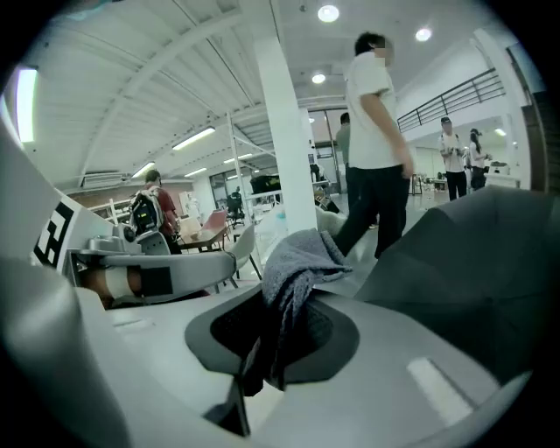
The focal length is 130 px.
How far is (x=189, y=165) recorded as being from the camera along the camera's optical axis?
456.7 cm

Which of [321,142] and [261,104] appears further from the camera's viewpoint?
[321,142]

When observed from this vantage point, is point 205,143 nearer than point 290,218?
No

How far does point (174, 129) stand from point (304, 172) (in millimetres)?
3124

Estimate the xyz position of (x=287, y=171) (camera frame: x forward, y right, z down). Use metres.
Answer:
(1.011, 0.067, -0.385)

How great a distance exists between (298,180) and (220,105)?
2.417 meters

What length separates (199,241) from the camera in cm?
133.2

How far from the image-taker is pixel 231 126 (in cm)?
112.5

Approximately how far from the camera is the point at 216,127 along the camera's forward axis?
235.3 centimetres

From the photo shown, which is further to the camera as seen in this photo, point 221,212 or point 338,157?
point 338,157

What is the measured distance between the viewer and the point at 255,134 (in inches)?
62.83

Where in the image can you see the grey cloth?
(297, 263)

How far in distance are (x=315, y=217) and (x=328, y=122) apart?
258.67 inches

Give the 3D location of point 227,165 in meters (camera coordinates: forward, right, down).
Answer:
(5.472, -2.276, -2.449)

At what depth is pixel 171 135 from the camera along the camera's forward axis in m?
2.230

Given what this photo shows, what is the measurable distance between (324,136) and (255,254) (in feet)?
21.068

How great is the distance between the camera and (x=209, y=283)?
0.284 ft

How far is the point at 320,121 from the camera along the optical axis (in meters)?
5.306
